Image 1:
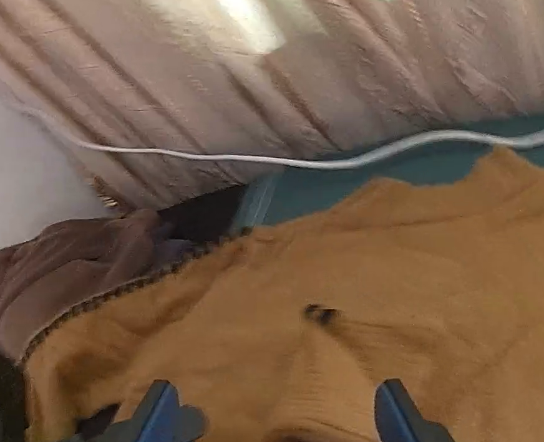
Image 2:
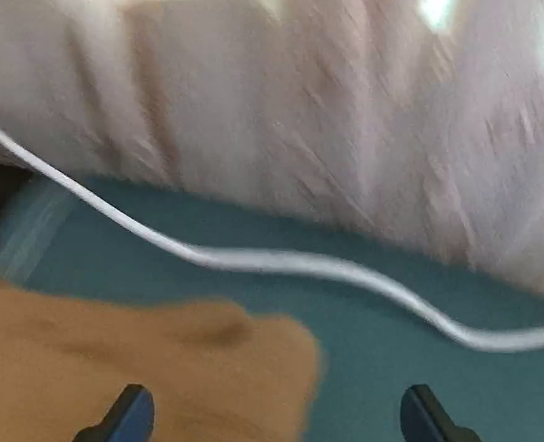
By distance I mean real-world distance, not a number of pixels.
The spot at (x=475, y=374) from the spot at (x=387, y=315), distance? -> Approximately 3.0in
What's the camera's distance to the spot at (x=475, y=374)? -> Approximately 8.6in
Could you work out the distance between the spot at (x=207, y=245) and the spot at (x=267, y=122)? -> Approximately 4.2in
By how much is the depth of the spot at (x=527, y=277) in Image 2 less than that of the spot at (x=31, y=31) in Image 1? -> 9.5in
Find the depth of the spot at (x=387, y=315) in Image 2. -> Approximately 9.8in
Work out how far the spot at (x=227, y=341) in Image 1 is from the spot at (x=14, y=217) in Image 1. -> Approximately 25.4in
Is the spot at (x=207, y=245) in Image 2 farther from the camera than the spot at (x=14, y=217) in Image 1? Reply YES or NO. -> NO
